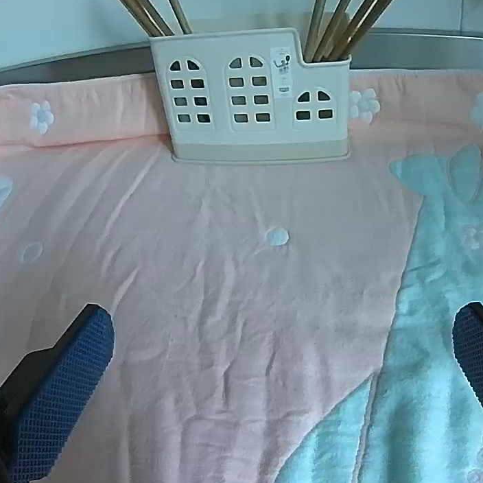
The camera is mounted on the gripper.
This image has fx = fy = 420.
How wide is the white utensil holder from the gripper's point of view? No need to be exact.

188 millimetres or so.

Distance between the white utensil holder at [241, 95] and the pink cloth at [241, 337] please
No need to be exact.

About 232 millimetres.

